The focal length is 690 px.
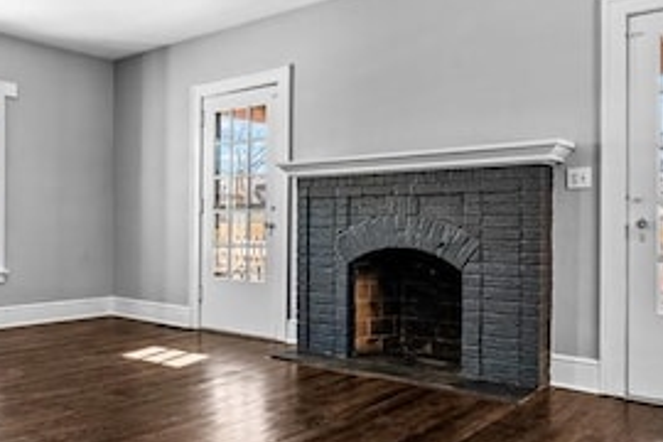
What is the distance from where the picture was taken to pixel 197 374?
414 cm

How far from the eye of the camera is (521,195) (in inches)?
171

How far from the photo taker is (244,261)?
578cm

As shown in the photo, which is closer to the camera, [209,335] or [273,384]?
[273,384]

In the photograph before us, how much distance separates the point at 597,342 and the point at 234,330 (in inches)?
106

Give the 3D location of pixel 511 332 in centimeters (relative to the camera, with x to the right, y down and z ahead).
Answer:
(97, 65, 433)

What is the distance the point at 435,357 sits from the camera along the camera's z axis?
16.3 ft

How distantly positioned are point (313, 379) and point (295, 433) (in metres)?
1.12

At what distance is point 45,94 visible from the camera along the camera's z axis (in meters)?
6.00

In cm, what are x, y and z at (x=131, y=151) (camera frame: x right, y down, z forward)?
(-196, -69, 655)

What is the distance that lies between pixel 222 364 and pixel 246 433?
1514 mm

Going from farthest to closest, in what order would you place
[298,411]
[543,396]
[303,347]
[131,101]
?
[131,101] > [303,347] > [543,396] > [298,411]

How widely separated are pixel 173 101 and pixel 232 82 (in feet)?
2.43

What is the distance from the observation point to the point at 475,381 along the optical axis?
14.1 ft

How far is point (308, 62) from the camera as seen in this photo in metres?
5.41

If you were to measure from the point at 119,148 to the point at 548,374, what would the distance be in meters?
4.33

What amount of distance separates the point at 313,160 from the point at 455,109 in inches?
40.2

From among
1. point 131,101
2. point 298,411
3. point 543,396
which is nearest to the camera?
point 298,411

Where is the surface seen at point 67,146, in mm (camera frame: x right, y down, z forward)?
(-2493, -716, 6214)

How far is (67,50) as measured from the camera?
6.19 m

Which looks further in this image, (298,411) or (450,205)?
(450,205)

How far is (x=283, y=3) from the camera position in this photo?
5.34m
